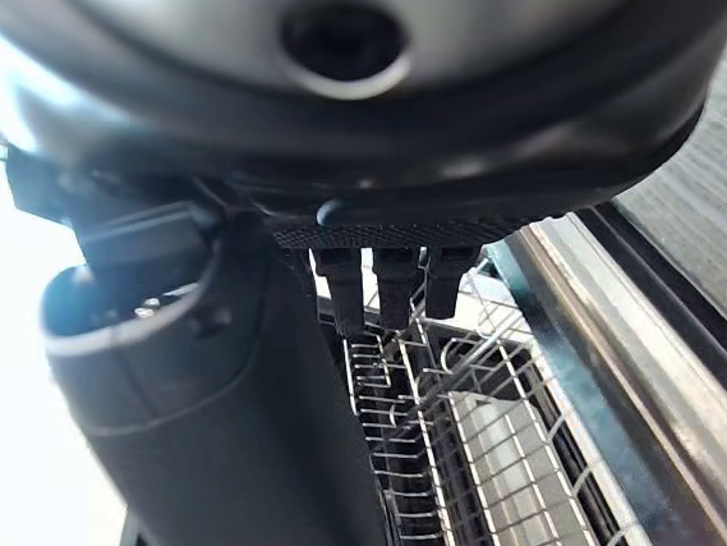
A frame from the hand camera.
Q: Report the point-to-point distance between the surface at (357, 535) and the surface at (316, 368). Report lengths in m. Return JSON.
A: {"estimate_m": 0.036}
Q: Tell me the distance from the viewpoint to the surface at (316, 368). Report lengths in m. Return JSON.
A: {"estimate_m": 0.065}
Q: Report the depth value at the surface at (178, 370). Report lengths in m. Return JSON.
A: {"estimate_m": 0.050}
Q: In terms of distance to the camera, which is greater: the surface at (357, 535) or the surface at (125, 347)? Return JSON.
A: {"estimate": "surface at (357, 535)"}
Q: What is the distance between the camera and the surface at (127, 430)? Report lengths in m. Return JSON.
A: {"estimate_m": 0.051}
